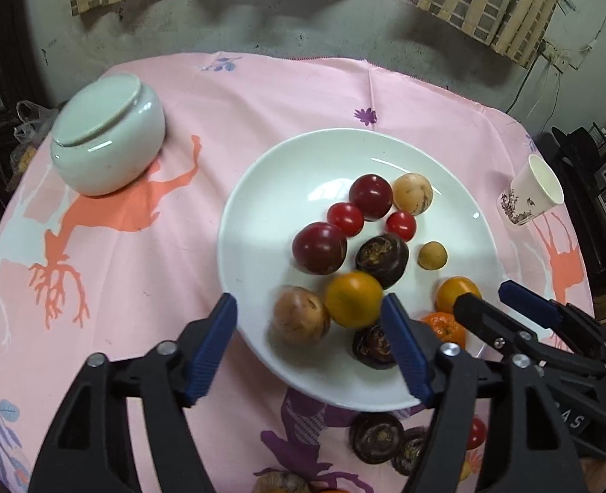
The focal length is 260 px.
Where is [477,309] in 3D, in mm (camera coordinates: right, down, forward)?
(91, 35, 113)

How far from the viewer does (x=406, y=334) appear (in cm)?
8.5

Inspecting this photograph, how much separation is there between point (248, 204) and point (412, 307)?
164mm

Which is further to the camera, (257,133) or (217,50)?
(217,50)

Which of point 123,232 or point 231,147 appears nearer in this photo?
point 123,232

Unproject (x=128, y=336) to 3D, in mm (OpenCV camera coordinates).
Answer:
(-139, 74, 168)

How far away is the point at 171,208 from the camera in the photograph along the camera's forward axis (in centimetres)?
21.7

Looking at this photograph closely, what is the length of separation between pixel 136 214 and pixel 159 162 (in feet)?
0.21

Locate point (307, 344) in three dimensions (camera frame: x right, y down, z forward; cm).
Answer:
(0.3, 6.3, 16.1)

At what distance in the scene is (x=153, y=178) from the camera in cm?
22.9

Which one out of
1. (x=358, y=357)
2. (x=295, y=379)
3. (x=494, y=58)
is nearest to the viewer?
(x=295, y=379)

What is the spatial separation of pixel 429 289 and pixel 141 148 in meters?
0.30

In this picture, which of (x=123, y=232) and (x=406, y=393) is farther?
(x=123, y=232)

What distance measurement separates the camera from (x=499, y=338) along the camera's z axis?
0.302 ft

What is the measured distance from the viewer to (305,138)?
0.24 m

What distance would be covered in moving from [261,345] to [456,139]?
35.7cm

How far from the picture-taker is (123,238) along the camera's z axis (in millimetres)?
199

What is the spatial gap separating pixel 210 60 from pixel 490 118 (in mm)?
507

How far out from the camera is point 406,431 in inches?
6.46

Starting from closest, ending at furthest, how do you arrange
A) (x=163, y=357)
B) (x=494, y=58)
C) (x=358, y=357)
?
(x=163, y=357)
(x=358, y=357)
(x=494, y=58)

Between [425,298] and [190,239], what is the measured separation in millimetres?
211

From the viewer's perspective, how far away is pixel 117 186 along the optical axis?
211 millimetres

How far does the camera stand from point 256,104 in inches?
10.66
